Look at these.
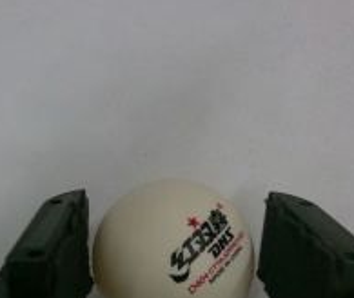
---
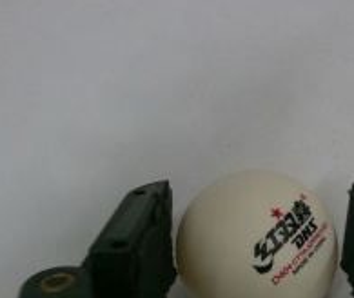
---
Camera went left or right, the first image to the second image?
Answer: left
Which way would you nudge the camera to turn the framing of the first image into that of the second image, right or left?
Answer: left
